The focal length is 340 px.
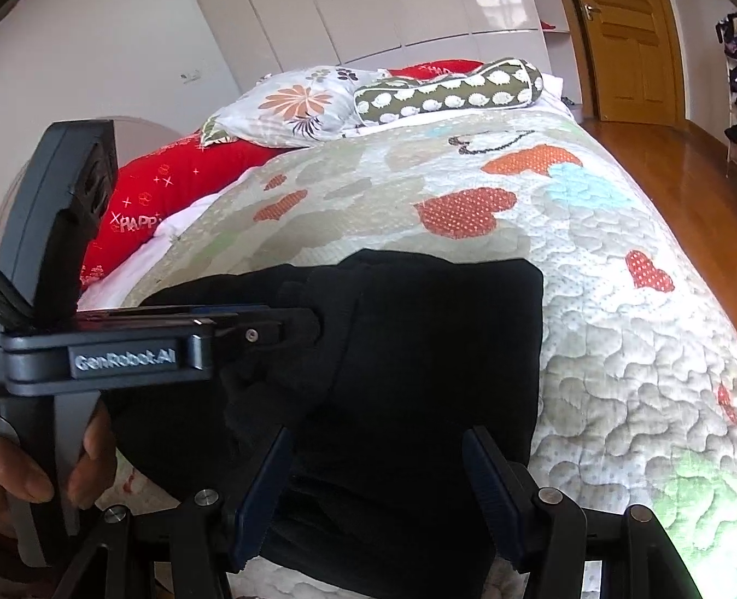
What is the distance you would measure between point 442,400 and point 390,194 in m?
0.29

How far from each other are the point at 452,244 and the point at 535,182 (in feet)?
0.41

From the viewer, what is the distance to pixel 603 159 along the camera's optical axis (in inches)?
12.93

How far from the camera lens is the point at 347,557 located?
10.2 centimetres

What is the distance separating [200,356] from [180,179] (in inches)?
34.87

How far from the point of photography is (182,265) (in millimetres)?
485

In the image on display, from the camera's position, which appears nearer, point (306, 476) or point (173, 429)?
point (306, 476)

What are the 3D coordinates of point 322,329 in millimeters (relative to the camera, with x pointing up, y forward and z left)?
(-15, 172, 24)

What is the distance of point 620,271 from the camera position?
18.9 centimetres

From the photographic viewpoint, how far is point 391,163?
1.521ft

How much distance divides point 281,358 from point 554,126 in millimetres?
529

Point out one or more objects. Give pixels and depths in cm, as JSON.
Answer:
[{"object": "cream quilt", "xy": [640, 349], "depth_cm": 14.4}]

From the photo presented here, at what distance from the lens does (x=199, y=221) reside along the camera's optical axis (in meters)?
0.63

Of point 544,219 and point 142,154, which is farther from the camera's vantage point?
point 142,154

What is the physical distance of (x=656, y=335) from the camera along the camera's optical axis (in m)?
0.15

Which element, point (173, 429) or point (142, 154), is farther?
point (142, 154)

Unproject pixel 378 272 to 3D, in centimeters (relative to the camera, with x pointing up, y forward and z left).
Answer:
(1.5, 18.4, -0.5)

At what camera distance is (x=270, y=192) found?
57.7cm
